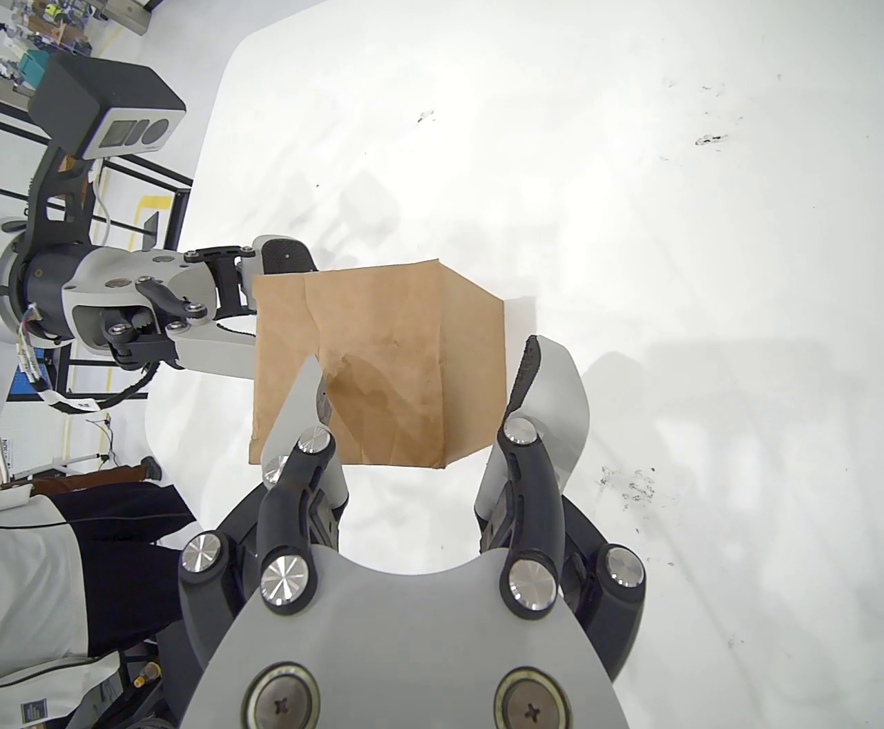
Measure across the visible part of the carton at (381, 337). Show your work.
Actual size ≈ 7.5 cm
Endpoints: (378, 465), (383, 266)
Size in pixels = √((383 − 378)² + (465 − 266)²) = 199 px
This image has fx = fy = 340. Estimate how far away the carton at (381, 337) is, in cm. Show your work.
Distance = focal length × actual size ÷ size in pixels = 340 × 7.5 ÷ 199 = 12.8 cm
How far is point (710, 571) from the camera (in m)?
0.134
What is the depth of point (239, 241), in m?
0.368
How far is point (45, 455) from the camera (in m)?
2.444
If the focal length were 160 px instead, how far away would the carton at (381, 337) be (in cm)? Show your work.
Distance = focal length × actual size ÷ size in pixels = 160 × 7.5 ÷ 199 = 6.0 cm
